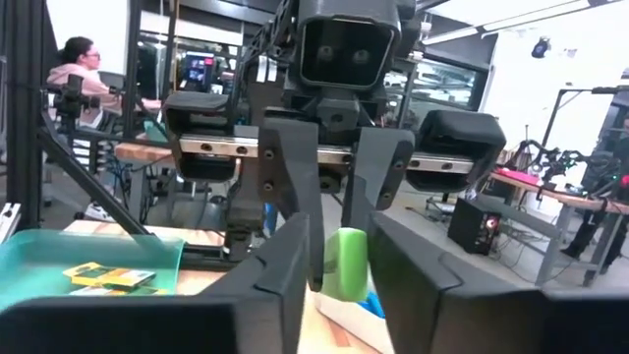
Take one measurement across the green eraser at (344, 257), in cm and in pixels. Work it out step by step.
True size ~ 2.3 cm
Endpoints: (344, 228), (344, 300)
Size in the image = 300 - 228 = 72 px
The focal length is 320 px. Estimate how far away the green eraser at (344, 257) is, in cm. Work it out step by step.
Depth = focal length * true size / size in the image = 320 * 2.3 / 72 = 10.2 cm
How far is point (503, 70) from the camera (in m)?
4.725
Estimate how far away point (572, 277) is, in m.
2.900
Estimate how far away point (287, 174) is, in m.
0.156
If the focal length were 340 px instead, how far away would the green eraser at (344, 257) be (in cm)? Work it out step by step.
Depth = focal length * true size / size in the image = 340 * 2.3 / 72 = 10.9 cm
